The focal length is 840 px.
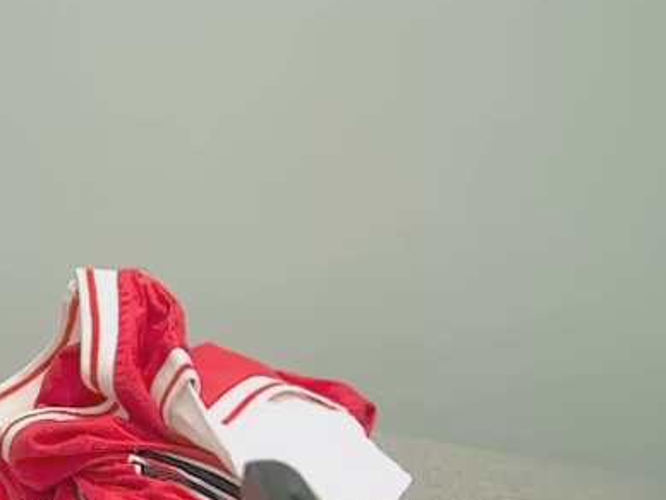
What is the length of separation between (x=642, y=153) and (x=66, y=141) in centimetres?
49.3

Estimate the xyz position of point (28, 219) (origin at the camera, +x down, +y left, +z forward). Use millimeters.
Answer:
(-38, 304, 831)

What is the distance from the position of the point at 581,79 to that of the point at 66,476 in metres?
0.573

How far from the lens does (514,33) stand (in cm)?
76.4

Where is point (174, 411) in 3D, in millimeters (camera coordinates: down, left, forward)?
(60, 59, 315)

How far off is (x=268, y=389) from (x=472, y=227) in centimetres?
44.6

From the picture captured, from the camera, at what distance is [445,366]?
818 mm

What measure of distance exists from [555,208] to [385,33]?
0.202 meters

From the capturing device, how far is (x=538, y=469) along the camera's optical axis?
0.519m

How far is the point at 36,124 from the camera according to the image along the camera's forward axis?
32.02 inches

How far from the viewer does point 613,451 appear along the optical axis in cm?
81.4

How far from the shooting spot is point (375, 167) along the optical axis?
2.599 feet

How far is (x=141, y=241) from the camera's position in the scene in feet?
2.709

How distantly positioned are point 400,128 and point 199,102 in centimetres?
17.6

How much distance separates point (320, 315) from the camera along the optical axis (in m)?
0.821

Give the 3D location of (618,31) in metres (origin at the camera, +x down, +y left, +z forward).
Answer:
(-0.159, -0.207, 0.758)

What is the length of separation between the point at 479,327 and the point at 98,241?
0.366 metres

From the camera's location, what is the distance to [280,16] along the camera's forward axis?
2.545 ft
